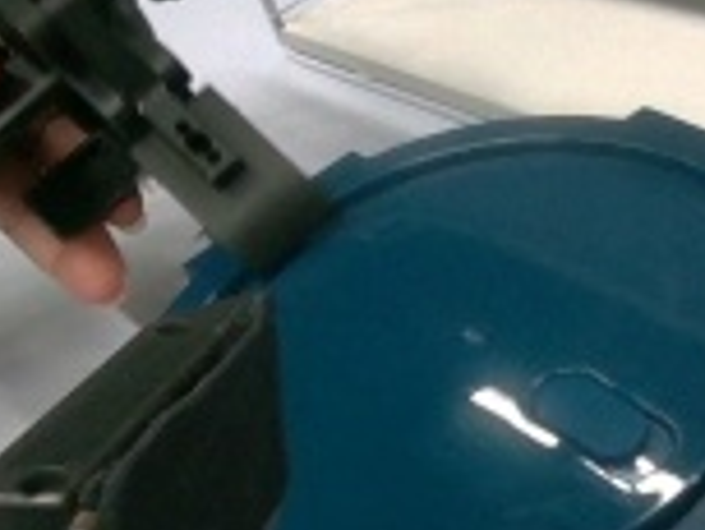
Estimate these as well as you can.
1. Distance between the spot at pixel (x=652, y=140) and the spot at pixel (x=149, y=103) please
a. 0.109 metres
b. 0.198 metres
a
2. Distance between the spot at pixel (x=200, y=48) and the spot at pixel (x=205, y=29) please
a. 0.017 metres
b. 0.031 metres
a
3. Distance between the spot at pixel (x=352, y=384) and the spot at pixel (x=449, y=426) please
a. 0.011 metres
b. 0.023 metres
b
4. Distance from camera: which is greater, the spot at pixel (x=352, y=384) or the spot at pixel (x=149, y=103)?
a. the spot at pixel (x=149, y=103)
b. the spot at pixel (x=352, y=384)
a
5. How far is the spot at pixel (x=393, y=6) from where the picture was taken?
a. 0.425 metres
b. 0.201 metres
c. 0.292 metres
a
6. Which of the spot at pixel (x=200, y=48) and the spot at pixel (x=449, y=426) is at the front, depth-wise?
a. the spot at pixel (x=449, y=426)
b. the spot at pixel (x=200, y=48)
a
